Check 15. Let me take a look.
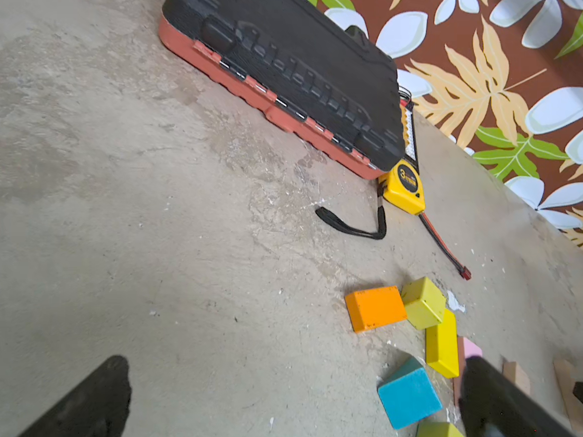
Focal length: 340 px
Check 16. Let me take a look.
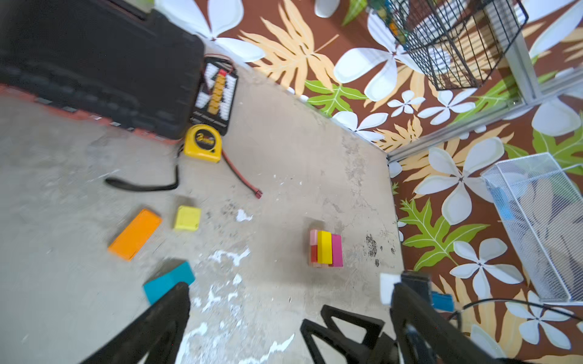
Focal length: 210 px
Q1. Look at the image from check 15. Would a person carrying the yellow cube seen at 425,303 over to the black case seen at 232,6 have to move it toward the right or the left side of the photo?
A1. left

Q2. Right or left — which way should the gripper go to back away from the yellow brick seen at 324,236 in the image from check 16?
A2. left

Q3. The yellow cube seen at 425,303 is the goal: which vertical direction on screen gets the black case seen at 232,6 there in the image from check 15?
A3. down

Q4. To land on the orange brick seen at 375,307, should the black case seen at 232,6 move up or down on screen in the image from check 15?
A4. down

